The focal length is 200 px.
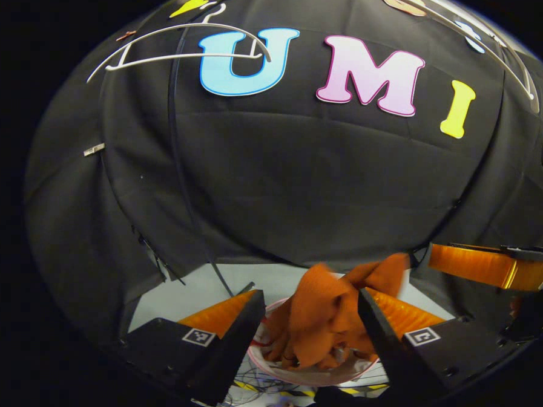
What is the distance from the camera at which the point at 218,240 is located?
1.03 m

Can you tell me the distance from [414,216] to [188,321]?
880 millimetres

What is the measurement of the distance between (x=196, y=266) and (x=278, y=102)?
111.8cm

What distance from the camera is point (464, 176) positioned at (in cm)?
47.0

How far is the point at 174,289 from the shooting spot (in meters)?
1.00

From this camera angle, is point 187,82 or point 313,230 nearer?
point 187,82

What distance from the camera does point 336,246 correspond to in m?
0.88

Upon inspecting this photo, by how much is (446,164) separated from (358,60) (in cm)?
52.1

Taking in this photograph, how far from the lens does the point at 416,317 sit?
6.8 cm

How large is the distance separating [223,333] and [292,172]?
615mm

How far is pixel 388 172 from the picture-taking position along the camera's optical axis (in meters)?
0.58

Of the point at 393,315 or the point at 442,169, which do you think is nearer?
the point at 393,315

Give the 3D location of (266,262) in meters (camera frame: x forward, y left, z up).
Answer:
(1.129, 0.044, -0.407)

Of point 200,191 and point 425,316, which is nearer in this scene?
point 425,316

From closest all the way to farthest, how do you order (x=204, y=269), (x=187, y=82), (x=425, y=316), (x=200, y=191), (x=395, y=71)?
(x=425, y=316) → (x=395, y=71) → (x=187, y=82) → (x=200, y=191) → (x=204, y=269)

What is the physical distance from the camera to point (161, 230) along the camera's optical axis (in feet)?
2.91

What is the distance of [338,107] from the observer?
1.581 feet

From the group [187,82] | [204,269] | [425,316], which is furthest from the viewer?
[204,269]

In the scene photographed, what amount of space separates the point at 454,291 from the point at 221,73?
138.3 centimetres

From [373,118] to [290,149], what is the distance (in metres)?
0.29

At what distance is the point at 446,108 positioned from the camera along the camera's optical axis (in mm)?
363

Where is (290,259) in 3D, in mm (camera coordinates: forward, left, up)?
(1017, -97, -350)

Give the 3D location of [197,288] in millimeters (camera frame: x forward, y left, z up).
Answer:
(1021, 481, -572)
